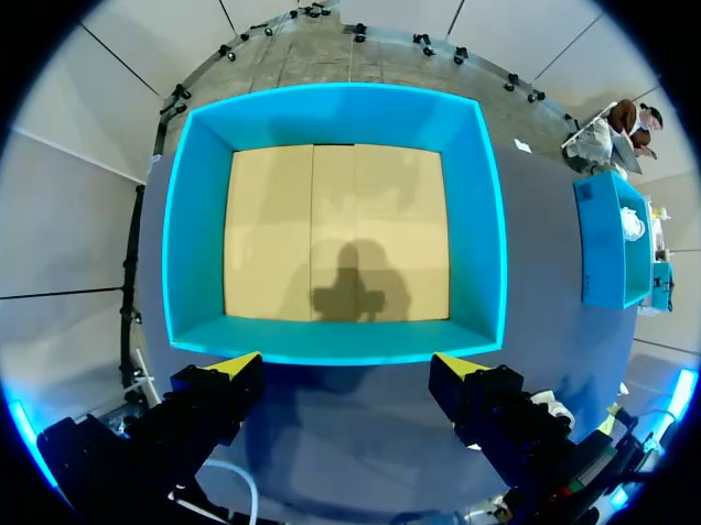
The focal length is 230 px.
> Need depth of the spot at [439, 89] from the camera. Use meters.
1.151 m
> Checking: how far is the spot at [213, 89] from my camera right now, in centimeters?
112.7 cm
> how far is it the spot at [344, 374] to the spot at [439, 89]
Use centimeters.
167.1 cm
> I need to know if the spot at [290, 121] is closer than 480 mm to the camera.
yes
